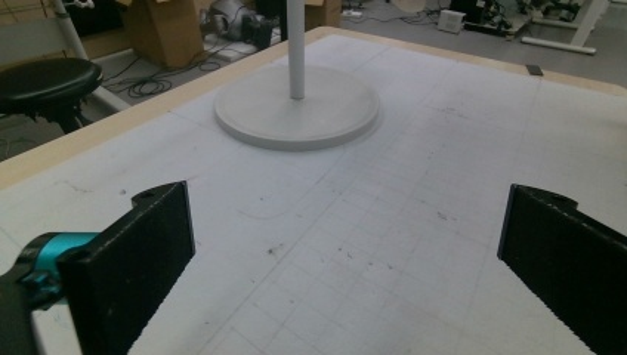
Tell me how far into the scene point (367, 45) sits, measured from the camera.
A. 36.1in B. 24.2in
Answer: B. 24.2in
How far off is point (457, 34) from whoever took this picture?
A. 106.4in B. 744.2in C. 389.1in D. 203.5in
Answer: A. 106.4in
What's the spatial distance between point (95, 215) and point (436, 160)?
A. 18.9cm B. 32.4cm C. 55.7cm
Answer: B. 32.4cm
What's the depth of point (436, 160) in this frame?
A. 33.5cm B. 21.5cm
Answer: A. 33.5cm
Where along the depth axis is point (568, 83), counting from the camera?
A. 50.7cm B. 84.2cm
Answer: A. 50.7cm
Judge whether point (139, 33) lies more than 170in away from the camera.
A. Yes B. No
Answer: B. No
